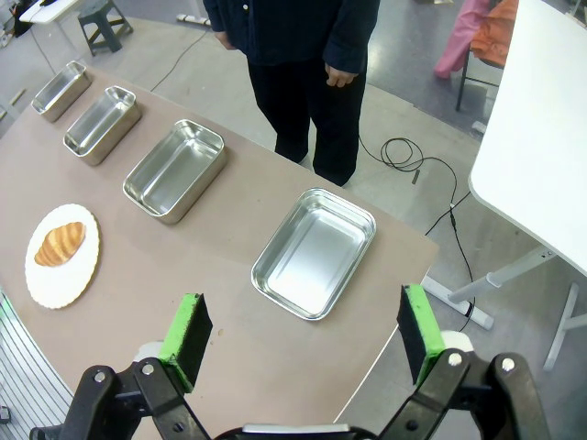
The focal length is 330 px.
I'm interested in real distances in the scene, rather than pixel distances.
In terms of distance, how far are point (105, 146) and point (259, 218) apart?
0.387 m

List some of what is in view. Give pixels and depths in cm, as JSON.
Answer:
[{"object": "bread", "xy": [60, 243], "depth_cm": 52.6}]

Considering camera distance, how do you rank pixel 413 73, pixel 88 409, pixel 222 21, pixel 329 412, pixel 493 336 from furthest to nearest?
pixel 413 73 > pixel 493 336 > pixel 222 21 > pixel 329 412 > pixel 88 409

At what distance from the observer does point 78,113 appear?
0.714 m

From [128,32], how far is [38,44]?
4.371 ft

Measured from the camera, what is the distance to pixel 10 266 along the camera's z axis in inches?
22.22

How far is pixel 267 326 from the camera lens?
0.490 m

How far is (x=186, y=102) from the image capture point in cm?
189.7

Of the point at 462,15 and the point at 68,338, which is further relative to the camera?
the point at 462,15

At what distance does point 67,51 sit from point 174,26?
1088mm

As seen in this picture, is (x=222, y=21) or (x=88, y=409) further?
(x=222, y=21)

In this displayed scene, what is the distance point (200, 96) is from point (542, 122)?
6.045 feet

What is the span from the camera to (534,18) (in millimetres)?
798

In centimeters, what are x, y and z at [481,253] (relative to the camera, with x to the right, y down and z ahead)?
(89.4, 12.7, 140.4)

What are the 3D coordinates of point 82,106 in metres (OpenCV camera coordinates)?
(-0.570, -0.323, 0.722)

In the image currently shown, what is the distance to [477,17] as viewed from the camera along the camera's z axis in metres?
1.345

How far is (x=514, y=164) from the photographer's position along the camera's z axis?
578 mm

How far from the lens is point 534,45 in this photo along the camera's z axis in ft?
2.404
